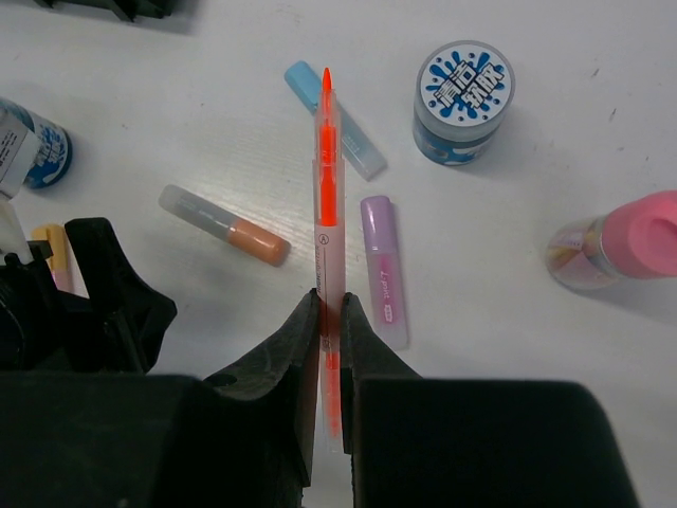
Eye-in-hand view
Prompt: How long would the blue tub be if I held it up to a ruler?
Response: 8.7 centimetres

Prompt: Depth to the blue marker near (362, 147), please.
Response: 33.4 centimetres

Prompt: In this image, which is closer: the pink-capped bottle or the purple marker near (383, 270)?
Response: the pink-capped bottle

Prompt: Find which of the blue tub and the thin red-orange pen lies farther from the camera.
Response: the blue tub

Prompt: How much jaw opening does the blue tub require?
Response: 6.1 centimetres

